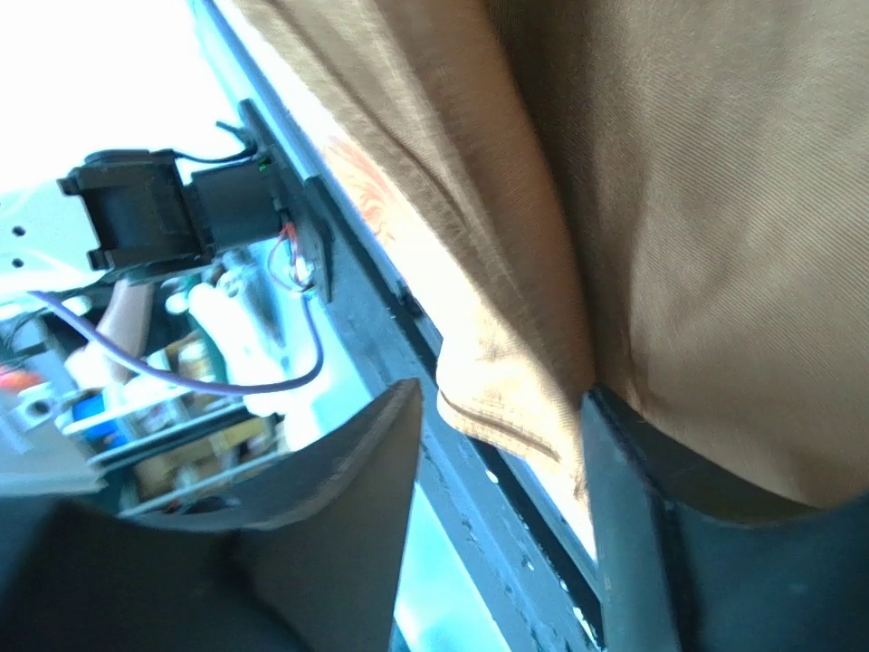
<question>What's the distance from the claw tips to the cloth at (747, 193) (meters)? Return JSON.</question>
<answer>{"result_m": 0.074}</answer>
